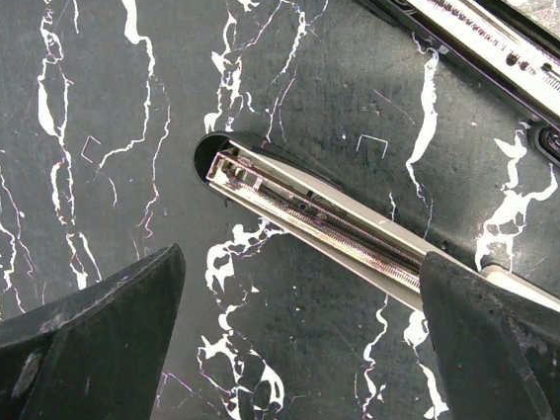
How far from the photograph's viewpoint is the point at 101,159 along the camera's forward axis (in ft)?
0.768

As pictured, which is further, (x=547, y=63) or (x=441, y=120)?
(x=441, y=120)

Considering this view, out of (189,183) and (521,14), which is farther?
(189,183)

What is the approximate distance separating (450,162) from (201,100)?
0.120 m

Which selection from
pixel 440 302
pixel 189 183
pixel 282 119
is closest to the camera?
pixel 440 302

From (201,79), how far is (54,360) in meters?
0.156

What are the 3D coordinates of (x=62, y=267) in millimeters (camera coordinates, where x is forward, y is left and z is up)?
(262, 129, -34)

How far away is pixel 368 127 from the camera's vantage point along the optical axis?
0.619ft

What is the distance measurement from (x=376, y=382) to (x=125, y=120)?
188 millimetres

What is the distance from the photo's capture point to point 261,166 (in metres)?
0.186

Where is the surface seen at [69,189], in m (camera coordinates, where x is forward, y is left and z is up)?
(0.245, 0.117, 0.012)

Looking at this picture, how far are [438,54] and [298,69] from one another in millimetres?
60

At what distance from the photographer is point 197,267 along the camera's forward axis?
23.5 cm

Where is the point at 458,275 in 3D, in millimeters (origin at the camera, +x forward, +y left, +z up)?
(111, -48, -17)

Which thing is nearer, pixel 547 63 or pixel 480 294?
pixel 480 294

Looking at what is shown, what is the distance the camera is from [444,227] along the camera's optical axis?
190 millimetres

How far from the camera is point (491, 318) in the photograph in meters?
0.088

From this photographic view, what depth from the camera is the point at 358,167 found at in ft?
0.639

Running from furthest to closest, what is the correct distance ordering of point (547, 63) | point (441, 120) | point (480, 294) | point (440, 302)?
point (441, 120) > point (547, 63) > point (440, 302) > point (480, 294)

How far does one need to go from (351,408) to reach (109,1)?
24.2 centimetres

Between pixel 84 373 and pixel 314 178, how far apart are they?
12.8cm

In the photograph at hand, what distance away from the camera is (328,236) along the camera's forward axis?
18.2 cm

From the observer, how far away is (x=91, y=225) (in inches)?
9.76
